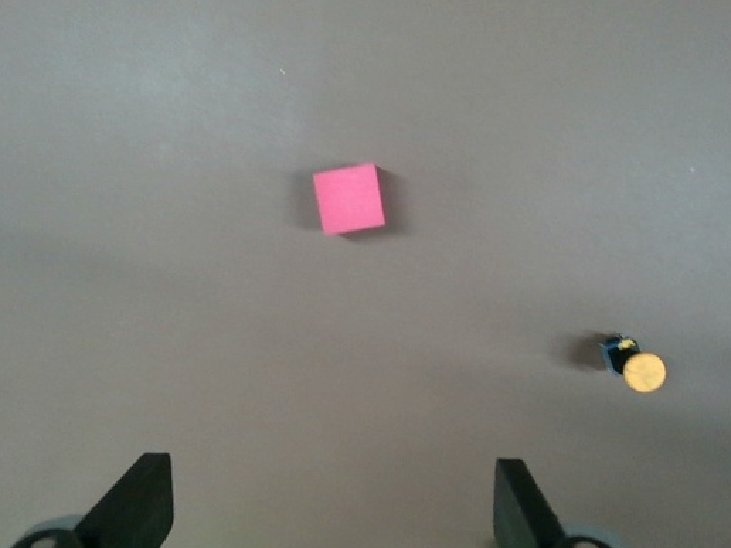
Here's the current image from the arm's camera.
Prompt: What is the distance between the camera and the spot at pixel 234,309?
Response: ~60.8 centimeters

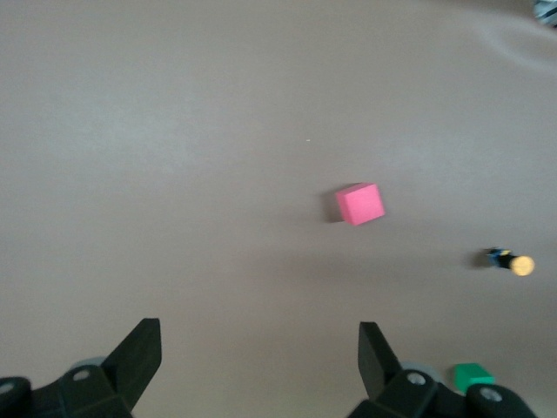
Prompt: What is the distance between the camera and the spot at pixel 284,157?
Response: ~63.3 centimeters

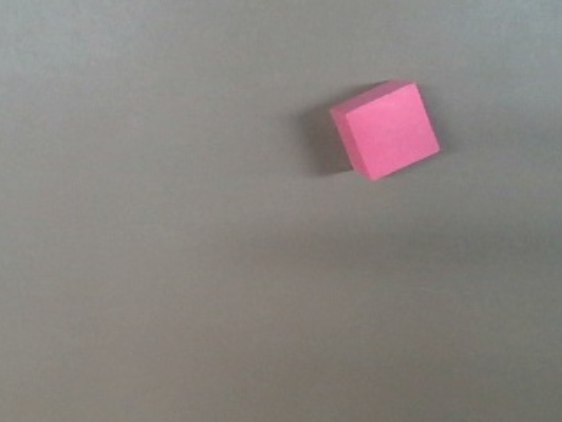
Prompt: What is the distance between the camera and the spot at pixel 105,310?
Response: ~61.4 centimeters

